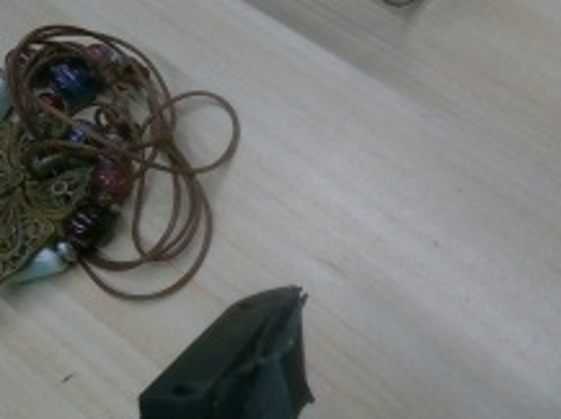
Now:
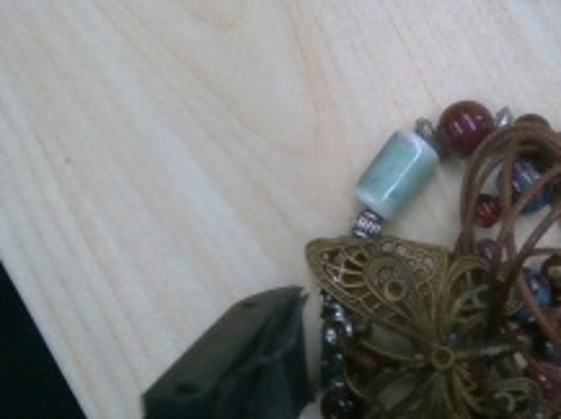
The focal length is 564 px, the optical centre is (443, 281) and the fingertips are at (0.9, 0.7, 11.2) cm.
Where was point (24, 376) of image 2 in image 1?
out of view
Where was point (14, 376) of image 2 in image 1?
out of view
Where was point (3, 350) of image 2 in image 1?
out of view
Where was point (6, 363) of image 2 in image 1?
out of view
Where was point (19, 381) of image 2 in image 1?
out of view
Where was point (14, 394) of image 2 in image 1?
out of view
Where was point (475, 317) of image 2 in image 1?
[30, 146]
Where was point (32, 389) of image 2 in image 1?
out of view
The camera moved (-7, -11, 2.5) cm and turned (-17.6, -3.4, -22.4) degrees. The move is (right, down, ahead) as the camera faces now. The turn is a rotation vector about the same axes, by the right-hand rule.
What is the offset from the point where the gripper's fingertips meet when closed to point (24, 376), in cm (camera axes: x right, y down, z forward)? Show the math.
Same point in image 1: out of view, so can't triangulate
Depth by eye ≈ 14.2 cm
Right of the camera ≈ -10.7 cm
Down from the camera ≈ 2.4 cm
Offset = (right, down, depth) − fingertips = (-10.7, 2.4, 14.2) − (0.9, 0.7, 11.2) = (-11.6, 1.7, 3.0) cm
Between the fingers? no
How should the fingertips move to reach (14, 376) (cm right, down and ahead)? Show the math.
Same point in image 1: out of view, so can't triangulate
Depth by eye ≈ 14.4 cm
Right of the camera ≈ -11.1 cm
Down from the camera ≈ 2.5 cm
Offset = (right, down, depth) − fingertips = (-11.1, 2.5, 14.4) − (0.9, 0.7, 11.2) = (-12.0, 1.8, 3.2) cm
Between the fingers? no
